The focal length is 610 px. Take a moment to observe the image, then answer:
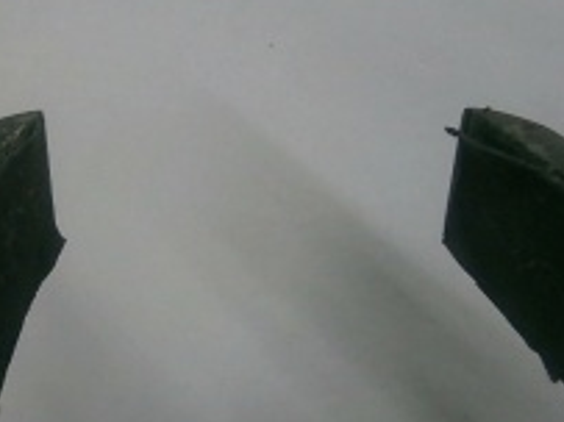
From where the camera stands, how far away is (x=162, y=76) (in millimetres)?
168

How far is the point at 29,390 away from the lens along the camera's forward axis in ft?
0.45

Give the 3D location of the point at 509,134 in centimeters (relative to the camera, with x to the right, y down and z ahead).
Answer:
(3.2, -1.1, 9.1)

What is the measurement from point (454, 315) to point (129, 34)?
0.389 feet

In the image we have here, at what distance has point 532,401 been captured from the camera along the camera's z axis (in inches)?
4.81

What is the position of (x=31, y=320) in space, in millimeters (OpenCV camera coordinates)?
(-61, 27, 144)

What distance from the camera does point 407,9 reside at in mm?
163

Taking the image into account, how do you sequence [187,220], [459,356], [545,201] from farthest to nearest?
1. [187,220]
2. [459,356]
3. [545,201]

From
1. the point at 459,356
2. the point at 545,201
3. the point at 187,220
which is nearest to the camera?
the point at 545,201

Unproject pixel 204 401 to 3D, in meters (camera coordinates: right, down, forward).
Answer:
(-0.017, 0.040, 0.130)

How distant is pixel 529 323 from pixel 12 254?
0.07 metres

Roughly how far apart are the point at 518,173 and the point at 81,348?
0.10 metres

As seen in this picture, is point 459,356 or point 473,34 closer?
point 459,356

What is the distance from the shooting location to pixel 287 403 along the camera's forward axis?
12.8 centimetres

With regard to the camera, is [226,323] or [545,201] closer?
[545,201]

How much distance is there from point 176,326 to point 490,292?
0.07 meters

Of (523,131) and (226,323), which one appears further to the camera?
(226,323)

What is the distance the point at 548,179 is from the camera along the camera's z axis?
0.08 m

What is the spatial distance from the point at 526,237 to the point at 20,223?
2.78 inches

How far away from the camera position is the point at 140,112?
0.16 meters

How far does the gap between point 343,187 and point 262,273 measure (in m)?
0.03

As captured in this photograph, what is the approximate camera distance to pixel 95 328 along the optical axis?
140 millimetres

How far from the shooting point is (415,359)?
12.8cm
